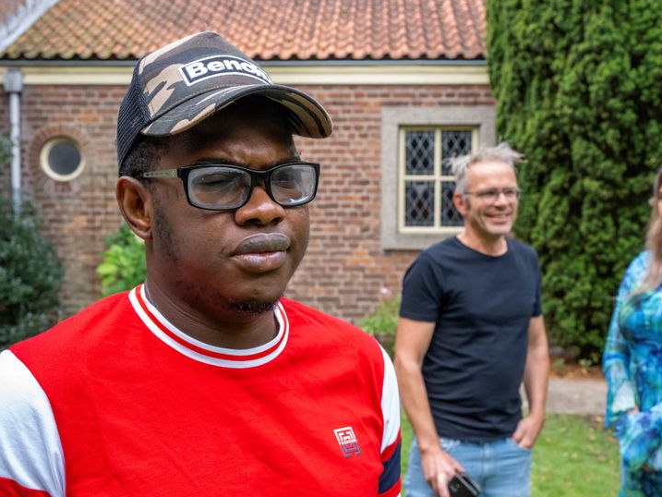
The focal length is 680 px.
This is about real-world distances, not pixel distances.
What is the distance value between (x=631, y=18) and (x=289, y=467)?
7.19 metres

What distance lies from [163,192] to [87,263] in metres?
8.41

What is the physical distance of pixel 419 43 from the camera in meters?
8.86

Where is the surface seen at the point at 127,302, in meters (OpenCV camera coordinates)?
(-0.39, 0.10, 1.34)

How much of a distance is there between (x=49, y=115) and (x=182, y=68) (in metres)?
8.53

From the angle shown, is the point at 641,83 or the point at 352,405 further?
the point at 641,83

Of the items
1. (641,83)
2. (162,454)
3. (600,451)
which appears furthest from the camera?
(641,83)

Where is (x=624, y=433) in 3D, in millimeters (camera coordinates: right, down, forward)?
(1156, 729, 2622)

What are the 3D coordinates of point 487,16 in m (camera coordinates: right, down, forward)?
(2.01, -2.97, 8.53)

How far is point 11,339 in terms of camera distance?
7893 millimetres

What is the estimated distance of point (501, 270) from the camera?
2.95 meters

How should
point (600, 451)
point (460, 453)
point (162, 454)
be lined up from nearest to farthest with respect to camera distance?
1. point (162, 454)
2. point (460, 453)
3. point (600, 451)

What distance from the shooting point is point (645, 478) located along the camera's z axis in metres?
2.66

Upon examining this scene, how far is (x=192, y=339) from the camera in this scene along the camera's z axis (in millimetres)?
1284

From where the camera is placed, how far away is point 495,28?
823 cm

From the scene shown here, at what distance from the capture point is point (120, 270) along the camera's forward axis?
8.47 metres

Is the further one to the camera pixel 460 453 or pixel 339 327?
pixel 460 453

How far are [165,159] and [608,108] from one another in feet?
22.3

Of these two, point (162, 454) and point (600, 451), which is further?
point (600, 451)

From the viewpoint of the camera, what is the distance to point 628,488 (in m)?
2.71

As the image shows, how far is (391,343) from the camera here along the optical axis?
785 centimetres

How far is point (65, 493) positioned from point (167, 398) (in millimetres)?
212

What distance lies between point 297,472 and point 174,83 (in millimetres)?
747
